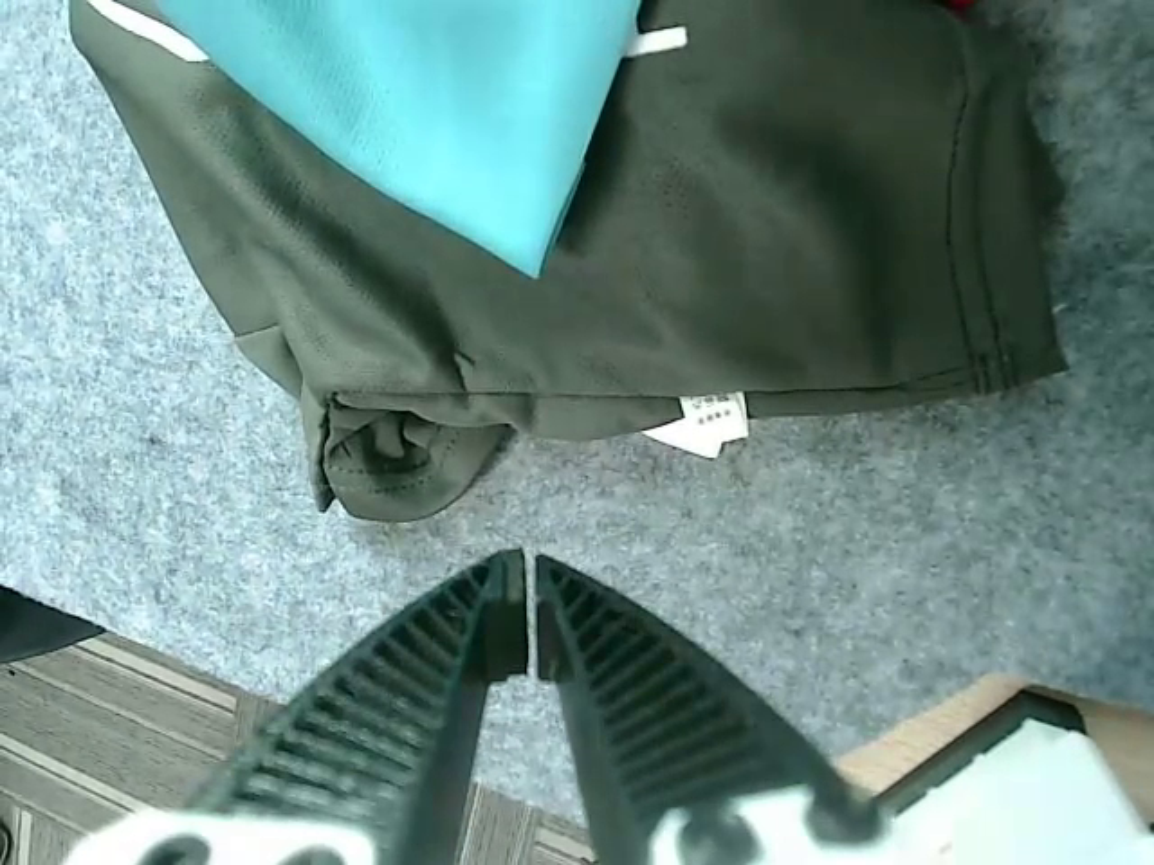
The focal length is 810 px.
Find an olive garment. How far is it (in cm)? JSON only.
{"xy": [815, 197], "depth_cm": 16.0}
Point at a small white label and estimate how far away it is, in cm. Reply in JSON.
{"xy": [714, 422], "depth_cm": 20.1}
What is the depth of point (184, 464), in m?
0.279
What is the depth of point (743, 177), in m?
0.156
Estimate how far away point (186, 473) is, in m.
0.279
